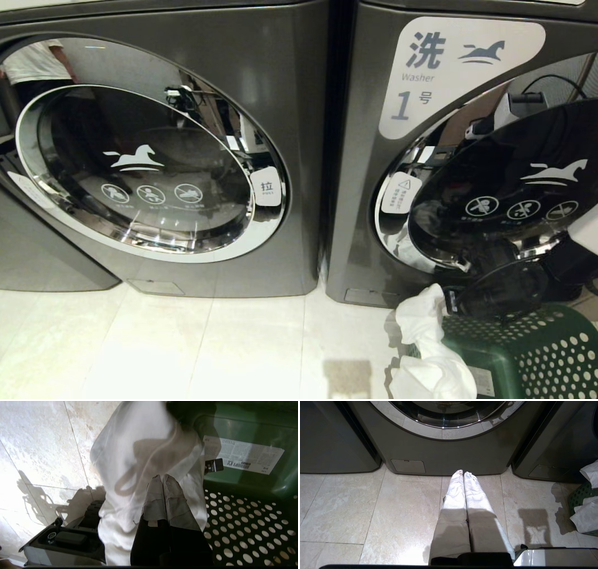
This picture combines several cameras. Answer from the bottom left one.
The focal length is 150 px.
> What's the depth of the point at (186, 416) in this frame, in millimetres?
377mm
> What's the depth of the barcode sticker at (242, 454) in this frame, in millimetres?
400mm
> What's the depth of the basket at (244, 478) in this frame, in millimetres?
432mm
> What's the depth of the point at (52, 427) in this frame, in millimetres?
474mm
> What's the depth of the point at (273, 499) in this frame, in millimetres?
429mm
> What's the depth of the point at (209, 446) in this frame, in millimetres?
409mm
